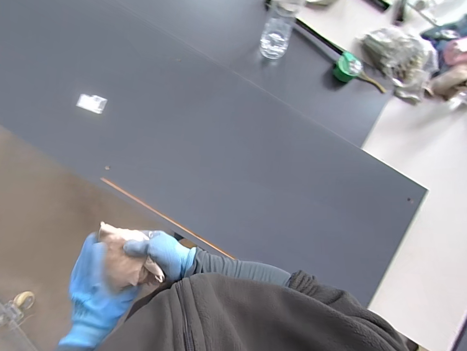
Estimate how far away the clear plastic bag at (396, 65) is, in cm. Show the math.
Endpoints: (369, 32), (420, 101)
True span: about 23.3 cm
Span in the image = sqrt((420 - 369)^2 + (101 - 32)^2) = 86 px
Focal length: about 220 px
Distance from the camera = focal length * true span / span in the image = 220 * 23.3 / 86 = 59.6 cm
